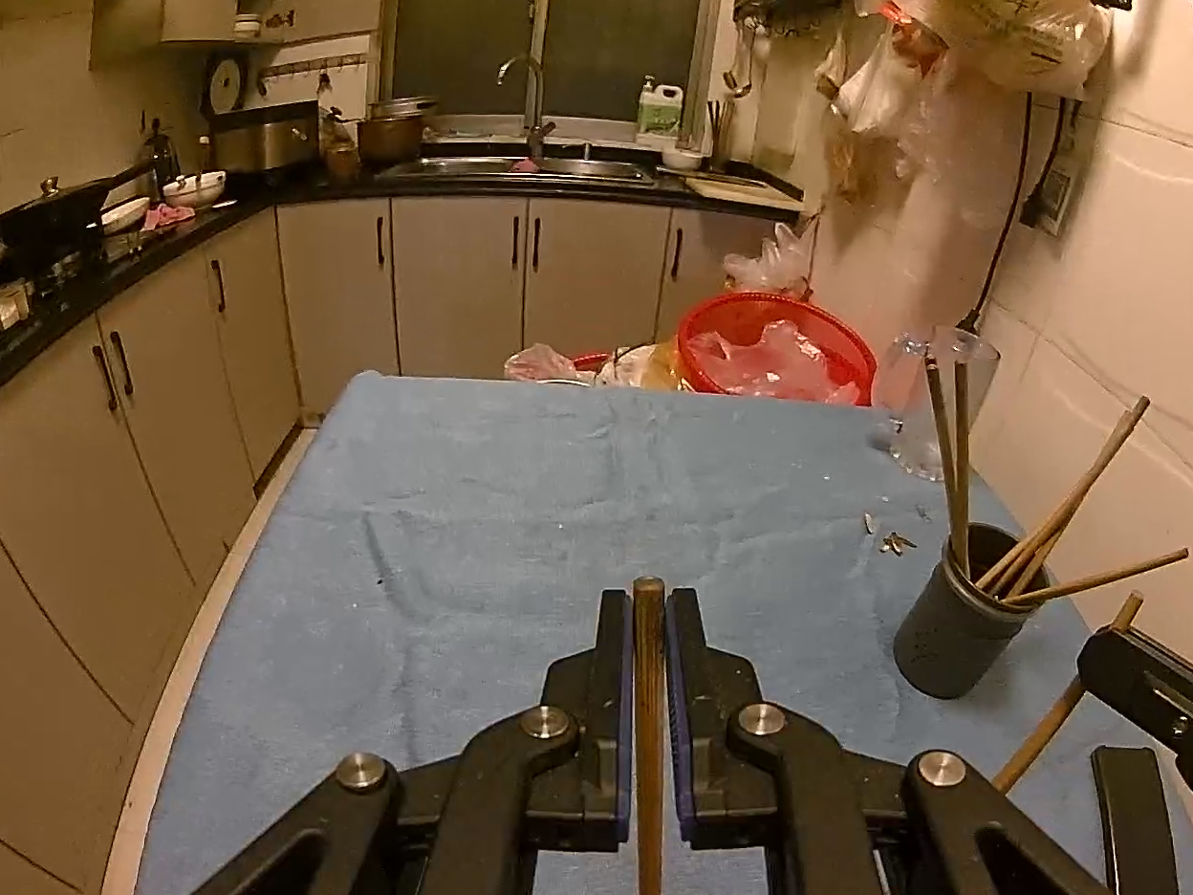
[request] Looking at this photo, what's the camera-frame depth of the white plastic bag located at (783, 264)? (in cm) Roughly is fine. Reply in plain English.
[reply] From the viewpoint of this photo, the white plastic bag located at (783, 264) is 124 centimetres away.
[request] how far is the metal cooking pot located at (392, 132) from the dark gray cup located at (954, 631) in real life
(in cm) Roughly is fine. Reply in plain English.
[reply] distance from the dark gray cup located at (954, 631) to the metal cooking pot located at (392, 132) is roughly 187 centimetres
